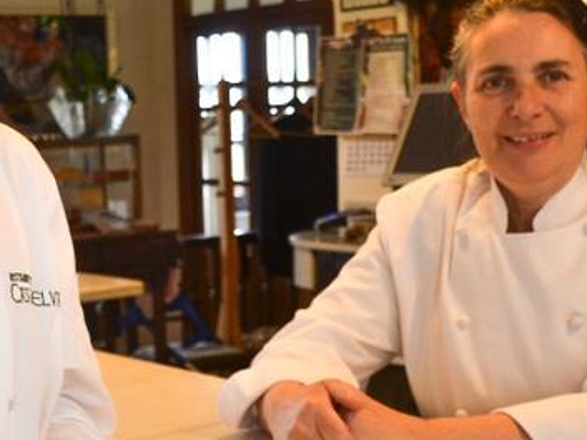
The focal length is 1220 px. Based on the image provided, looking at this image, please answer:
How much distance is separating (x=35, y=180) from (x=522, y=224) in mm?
807

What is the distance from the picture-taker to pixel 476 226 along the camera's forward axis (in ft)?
6.08

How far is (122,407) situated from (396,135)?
235cm

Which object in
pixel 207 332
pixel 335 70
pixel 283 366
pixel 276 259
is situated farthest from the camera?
pixel 276 259

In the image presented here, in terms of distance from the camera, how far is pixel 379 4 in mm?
4062

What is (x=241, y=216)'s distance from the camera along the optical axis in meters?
7.46

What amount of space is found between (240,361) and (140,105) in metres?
3.87

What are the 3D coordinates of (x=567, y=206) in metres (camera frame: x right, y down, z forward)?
(0.39, -0.02, 1.79)

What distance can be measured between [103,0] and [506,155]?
21.7ft

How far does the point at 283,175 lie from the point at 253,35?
38.5 inches

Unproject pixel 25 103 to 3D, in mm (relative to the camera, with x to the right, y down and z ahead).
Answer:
(-1706, -741, 7620)

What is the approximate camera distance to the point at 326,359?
1.79 m

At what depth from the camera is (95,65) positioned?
24.9 feet

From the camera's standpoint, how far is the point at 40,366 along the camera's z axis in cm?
129

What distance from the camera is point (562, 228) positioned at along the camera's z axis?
177cm

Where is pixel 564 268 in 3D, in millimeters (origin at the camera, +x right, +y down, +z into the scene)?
(376, 66, 1757)

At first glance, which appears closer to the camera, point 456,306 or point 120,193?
point 456,306

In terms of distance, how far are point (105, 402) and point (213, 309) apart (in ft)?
18.5

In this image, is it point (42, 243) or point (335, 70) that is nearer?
point (42, 243)

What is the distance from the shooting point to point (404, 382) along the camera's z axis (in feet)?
7.76

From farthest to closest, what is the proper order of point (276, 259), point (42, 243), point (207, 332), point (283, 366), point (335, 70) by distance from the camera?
point (276, 259), point (207, 332), point (335, 70), point (283, 366), point (42, 243)

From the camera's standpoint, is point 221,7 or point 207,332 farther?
point 221,7

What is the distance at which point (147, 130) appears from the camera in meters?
8.02
